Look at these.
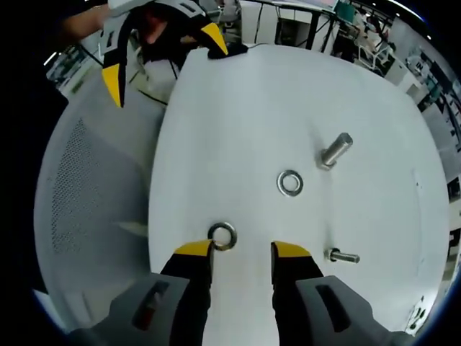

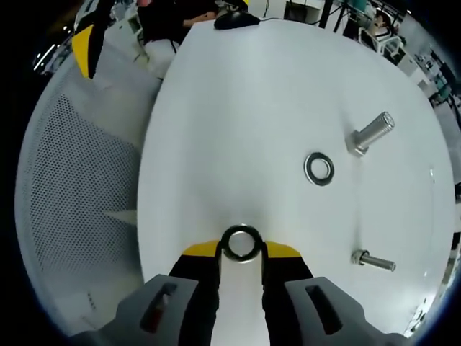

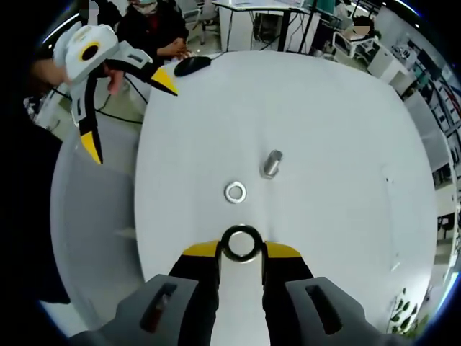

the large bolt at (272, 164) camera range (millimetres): 212
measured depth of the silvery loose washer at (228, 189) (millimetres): 250
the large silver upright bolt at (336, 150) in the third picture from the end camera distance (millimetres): 156
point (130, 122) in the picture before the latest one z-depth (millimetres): 157
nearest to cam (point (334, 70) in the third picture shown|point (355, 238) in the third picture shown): point (355, 238) in the third picture shown
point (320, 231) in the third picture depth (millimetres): 228
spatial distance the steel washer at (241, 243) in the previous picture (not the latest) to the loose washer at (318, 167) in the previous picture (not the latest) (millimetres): 104
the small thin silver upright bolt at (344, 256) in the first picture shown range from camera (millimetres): 123
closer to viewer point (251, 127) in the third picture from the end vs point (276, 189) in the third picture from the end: point (276, 189) in the third picture from the end
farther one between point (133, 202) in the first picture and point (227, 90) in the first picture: point (227, 90) in the first picture
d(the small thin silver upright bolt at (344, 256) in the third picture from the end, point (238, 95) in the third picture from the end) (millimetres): 291
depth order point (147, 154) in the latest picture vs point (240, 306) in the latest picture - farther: point (147, 154) in the latest picture
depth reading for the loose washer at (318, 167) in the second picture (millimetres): 138
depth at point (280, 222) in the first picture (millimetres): 175
